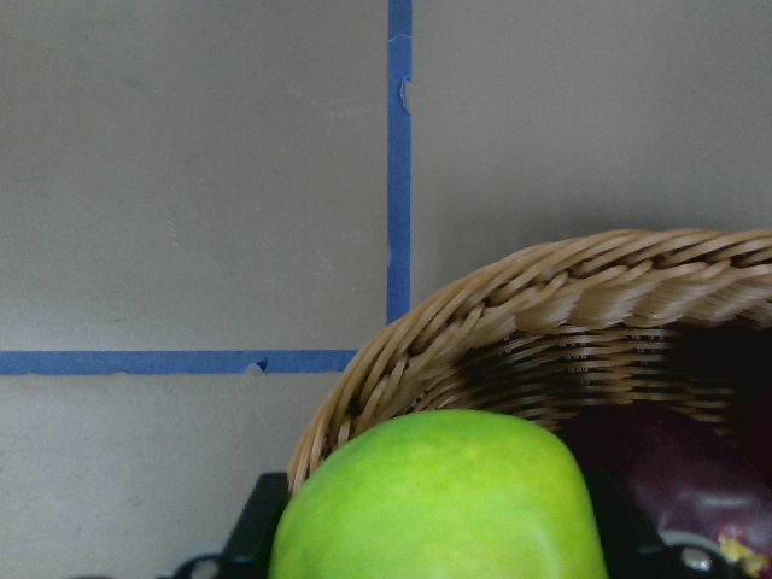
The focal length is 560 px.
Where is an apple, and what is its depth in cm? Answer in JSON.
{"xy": [438, 493], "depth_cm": 12.7}
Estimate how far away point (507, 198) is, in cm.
23.9
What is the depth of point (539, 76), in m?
0.237
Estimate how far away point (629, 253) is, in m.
0.172
